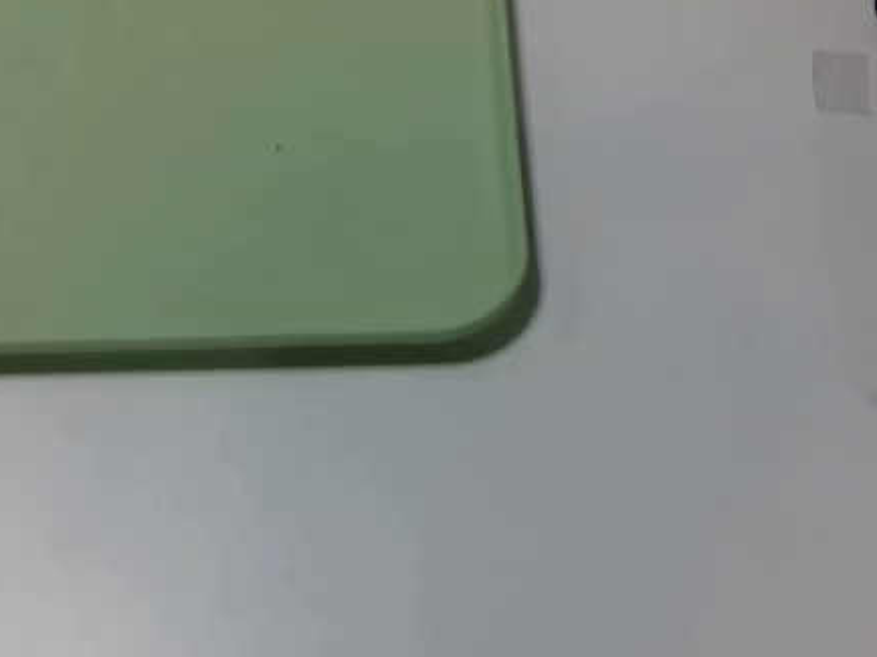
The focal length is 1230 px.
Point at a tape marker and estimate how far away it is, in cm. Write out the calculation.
Position in the image: (843, 79)
Opposite edges: (813, 82), (865, 82)
Apparent size = 865 - 813 = 52 px
Actual size ≈ 1.9 cm
Distance = focal length · actual size / apparent size = 1230 · 1.9 / 52 = 44.9 cm
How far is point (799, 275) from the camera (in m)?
0.41
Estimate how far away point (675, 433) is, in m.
0.38
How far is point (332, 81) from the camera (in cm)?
44.6
